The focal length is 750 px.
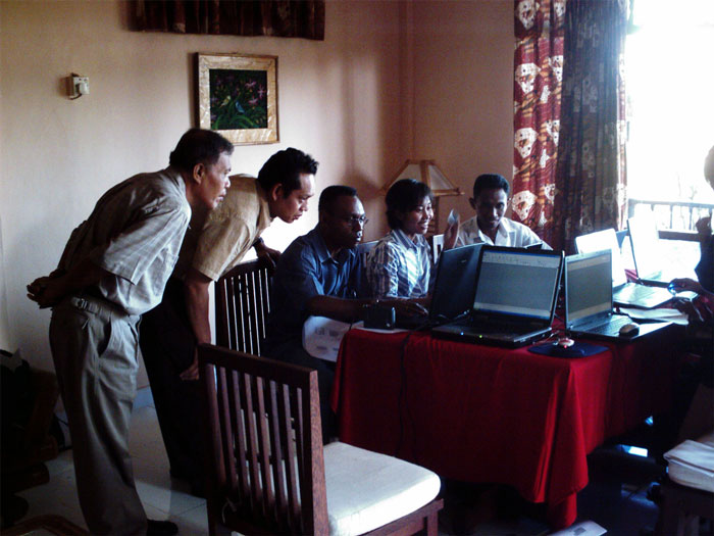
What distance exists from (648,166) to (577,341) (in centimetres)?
235

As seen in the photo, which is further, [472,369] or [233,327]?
[233,327]

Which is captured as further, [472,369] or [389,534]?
[472,369]

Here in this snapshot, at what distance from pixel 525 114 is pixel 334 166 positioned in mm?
1188

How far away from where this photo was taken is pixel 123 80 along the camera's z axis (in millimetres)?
3592

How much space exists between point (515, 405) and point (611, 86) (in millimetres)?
2470

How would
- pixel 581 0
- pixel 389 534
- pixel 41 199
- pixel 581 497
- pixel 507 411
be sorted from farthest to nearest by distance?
pixel 581 0 → pixel 41 199 → pixel 581 497 → pixel 507 411 → pixel 389 534

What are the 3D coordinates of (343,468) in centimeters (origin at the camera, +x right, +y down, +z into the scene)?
(-4, 51, 193)

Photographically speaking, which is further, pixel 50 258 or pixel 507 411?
pixel 50 258

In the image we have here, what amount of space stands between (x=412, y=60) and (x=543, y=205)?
4.57 feet

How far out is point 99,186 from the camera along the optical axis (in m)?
3.56

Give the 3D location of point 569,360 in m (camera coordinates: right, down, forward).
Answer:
(0.59, 0.26, 2.10)

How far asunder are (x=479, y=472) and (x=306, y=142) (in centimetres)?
265

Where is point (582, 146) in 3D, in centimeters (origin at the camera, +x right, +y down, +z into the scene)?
(125, -67, 416)

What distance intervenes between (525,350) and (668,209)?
2503 mm

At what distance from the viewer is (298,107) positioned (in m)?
4.38

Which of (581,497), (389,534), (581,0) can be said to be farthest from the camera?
(581,0)

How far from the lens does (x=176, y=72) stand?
12.4ft

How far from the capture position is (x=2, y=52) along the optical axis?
318 centimetres

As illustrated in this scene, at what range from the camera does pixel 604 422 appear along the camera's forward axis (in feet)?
7.41

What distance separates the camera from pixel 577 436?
207cm

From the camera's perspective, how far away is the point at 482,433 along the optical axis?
226 cm

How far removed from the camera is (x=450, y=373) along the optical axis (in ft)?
7.54
